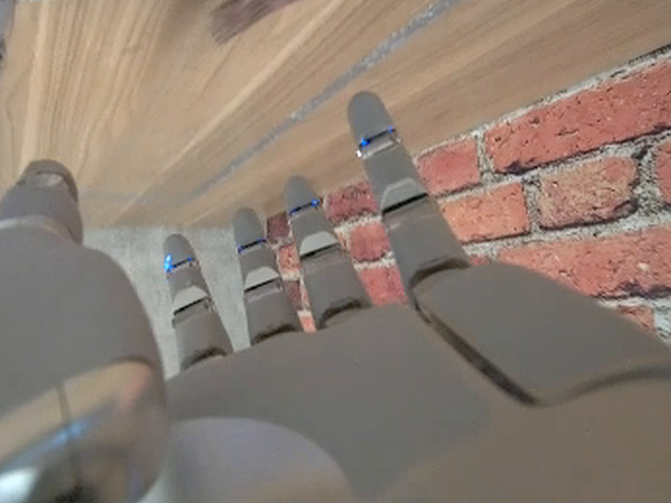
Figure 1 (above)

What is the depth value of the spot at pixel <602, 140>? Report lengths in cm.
52.1 cm.
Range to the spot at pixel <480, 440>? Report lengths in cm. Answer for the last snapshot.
6.0 cm.
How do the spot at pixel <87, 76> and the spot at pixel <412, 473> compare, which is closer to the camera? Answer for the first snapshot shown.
The spot at pixel <412, 473>.
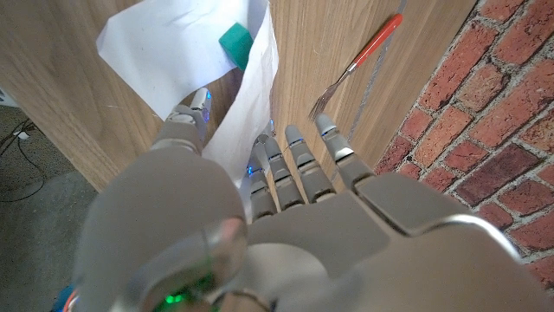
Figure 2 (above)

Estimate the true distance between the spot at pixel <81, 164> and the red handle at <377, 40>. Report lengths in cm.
41.6 cm.
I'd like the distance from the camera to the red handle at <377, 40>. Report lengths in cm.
30.2 cm.
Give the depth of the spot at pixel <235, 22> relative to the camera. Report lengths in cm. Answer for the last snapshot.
19.2 cm.
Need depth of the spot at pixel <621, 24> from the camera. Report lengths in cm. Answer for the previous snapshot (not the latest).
42.1 cm.
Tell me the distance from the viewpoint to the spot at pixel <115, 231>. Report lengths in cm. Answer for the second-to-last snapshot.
76.6 cm.
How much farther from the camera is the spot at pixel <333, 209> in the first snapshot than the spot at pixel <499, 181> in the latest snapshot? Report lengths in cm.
34.4 cm.
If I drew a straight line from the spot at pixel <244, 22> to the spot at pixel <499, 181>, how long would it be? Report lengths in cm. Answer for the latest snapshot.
66.0 cm.
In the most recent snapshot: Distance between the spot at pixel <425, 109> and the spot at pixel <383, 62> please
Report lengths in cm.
29.2 cm.
